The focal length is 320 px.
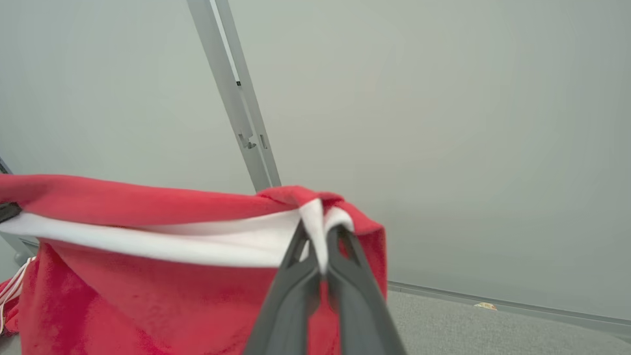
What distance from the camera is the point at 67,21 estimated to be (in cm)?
69.4

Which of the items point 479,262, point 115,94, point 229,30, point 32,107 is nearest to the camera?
point 229,30

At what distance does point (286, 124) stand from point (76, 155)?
715mm

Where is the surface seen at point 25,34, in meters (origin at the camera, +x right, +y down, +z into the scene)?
(-0.702, -0.347, 0.750)

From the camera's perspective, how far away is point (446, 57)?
1.683 feet

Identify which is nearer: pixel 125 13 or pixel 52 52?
pixel 125 13

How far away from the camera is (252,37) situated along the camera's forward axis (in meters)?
0.598

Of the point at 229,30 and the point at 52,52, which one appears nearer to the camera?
the point at 229,30

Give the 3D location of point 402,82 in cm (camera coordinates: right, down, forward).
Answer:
(14.8, -16.1, 55.4)

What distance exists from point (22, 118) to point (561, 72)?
4.329 feet

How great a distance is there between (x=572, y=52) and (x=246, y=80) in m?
0.538

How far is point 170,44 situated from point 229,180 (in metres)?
0.329

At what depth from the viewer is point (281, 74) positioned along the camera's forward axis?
2.024 ft

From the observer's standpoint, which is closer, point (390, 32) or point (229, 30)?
point (390, 32)

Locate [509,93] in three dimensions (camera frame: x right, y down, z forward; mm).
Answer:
(304, -132, 510)

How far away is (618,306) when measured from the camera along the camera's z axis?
0.637 metres

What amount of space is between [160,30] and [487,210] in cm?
74.4

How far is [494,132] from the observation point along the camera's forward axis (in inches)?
21.53

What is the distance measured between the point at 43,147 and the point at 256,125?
0.769 metres

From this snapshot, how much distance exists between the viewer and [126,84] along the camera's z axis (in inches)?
29.36

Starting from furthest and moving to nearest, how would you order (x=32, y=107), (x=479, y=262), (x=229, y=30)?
(x=32, y=107), (x=479, y=262), (x=229, y=30)

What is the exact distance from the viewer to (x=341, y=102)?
60.9 centimetres

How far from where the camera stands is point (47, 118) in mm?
889
